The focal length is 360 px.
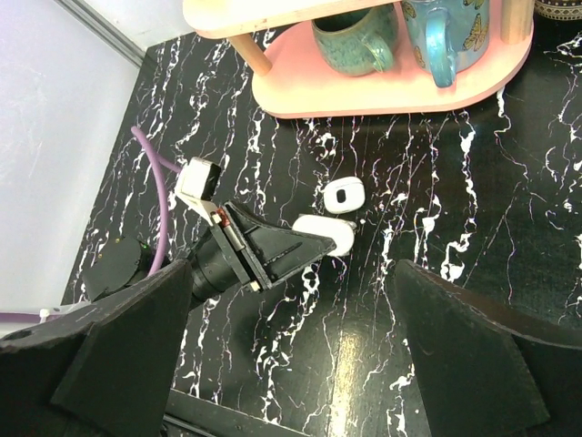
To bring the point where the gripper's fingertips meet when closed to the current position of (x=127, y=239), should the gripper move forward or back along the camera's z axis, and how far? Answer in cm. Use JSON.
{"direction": "forward", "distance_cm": 18.2}

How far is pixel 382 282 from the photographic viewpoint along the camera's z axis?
0.418 metres

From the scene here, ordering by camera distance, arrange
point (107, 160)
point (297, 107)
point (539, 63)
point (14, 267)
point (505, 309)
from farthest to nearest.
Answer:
point (107, 160)
point (14, 267)
point (297, 107)
point (539, 63)
point (505, 309)

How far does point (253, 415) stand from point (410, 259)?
0.273 m

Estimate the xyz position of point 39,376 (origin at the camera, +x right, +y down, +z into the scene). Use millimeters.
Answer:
(-45, 27, 62)

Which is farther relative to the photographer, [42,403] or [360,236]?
[360,236]

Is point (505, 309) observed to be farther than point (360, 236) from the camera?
No

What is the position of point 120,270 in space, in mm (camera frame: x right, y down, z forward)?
(-155, 43, 316)

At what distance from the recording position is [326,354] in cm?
42.1

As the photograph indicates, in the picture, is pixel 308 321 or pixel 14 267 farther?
pixel 14 267

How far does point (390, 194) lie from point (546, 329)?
1.254ft

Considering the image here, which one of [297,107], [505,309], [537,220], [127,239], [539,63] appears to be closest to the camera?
[505,309]

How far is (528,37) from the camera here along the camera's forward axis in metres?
0.398

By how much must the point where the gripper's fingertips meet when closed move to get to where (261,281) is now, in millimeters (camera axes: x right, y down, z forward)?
(-31, 40, 209)

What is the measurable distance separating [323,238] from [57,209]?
63.8 cm

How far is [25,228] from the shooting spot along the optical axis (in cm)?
68.5

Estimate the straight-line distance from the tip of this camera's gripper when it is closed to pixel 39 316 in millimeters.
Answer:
293

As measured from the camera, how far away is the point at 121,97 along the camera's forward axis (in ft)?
2.771

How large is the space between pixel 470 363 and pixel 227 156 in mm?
567

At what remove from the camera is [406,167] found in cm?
45.0

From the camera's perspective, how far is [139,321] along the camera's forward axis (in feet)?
0.330

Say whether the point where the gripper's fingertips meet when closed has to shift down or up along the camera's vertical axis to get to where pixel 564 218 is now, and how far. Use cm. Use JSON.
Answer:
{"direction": "up", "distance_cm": 2.3}

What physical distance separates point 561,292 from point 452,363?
32.1 cm

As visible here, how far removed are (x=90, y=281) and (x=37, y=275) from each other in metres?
0.508

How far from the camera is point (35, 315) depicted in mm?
318

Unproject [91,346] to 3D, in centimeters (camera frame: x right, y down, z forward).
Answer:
(-4.5, 2.7, 7.8)

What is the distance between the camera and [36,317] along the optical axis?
0.316 m
